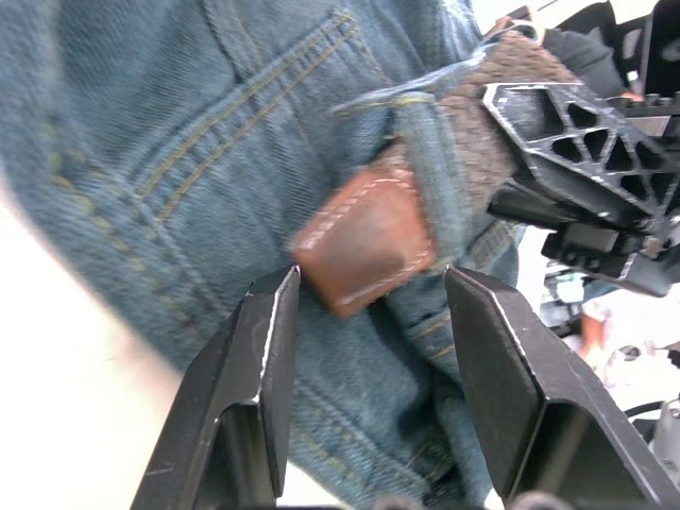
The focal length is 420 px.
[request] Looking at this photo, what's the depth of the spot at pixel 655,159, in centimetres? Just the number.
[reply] 11.5
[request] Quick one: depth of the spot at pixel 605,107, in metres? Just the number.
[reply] 0.110
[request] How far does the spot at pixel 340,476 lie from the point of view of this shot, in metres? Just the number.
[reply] 0.110
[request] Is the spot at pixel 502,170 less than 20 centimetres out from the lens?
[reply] yes
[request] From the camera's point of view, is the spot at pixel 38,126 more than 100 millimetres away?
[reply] no
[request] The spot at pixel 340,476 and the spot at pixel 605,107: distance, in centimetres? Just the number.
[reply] 12.0
